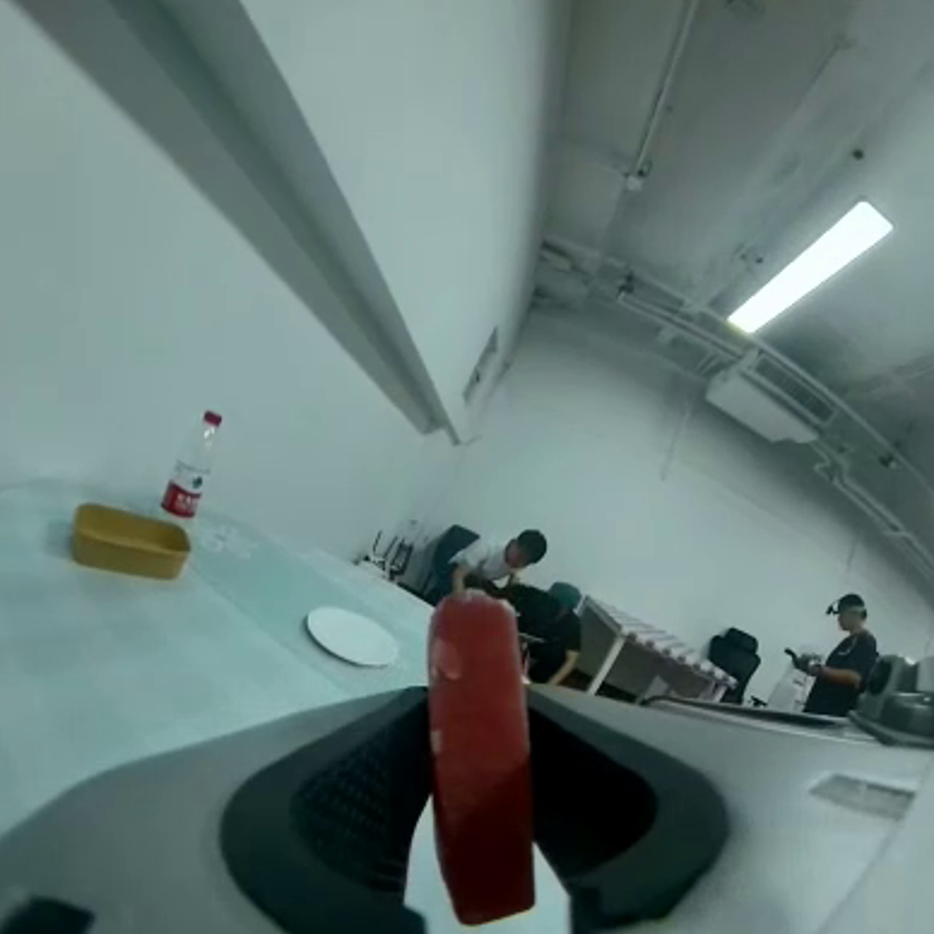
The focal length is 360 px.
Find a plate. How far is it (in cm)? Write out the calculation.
Position in the image: (352, 636)
Endpoints: (306, 615), (399, 661)
Size in pixels = sqrt((399 - 306)^2 + (661 - 615)^2) = 104 px
Real size: about 16.5 cm
Distance from the camera = focal length * real size / size in pixels = 360 * 16.5 / 104 = 57.1 cm
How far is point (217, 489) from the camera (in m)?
0.882
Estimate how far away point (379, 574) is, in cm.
210.0
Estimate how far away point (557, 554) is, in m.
3.022
